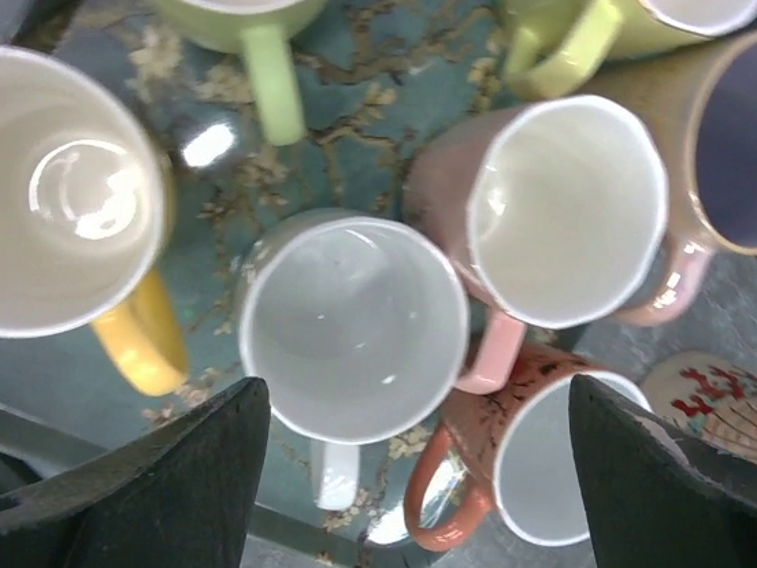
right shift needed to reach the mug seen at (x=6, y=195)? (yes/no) no
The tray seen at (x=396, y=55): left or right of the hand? From what I can see, left.
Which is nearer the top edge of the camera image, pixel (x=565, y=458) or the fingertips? The fingertips are closer to the top edge than pixel (x=565, y=458).
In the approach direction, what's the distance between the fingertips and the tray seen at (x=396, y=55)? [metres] I'd say 0.201m.
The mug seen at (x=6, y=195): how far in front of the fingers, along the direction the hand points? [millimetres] Estimated 104mm.
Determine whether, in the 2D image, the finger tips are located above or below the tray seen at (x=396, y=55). The finger tips appear below the tray seen at (x=396, y=55) in the 2D image.
